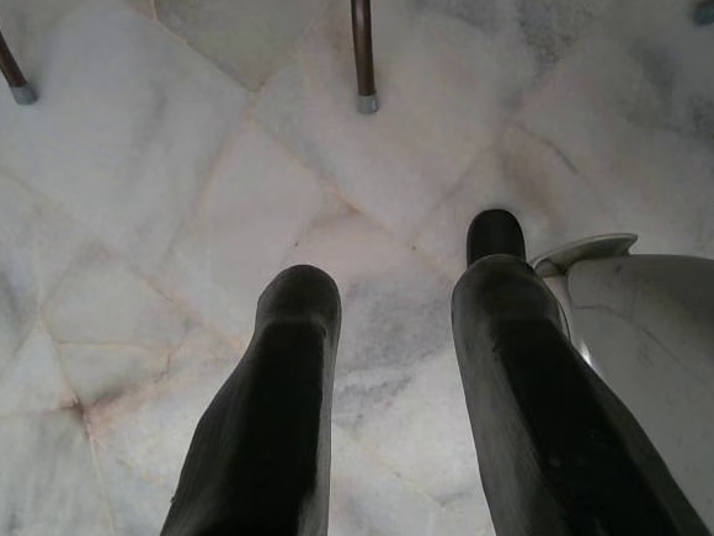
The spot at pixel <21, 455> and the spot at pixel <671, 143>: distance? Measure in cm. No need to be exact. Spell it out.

Ninety centimetres.

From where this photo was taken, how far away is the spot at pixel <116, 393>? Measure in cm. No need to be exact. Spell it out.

Sixty-five centimetres.

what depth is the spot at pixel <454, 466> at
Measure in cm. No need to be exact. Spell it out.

Sixty-one centimetres.

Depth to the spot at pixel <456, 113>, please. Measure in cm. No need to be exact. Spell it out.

Fifty-eight centimetres.

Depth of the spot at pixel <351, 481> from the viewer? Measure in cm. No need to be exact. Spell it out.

Sixty-two centimetres.

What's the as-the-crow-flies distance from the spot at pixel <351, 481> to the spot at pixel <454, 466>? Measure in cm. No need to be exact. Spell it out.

Thirteen centimetres.

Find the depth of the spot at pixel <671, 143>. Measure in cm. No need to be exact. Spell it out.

Fifty-six centimetres.

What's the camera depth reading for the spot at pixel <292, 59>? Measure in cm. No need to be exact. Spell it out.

Fifty-nine centimetres.

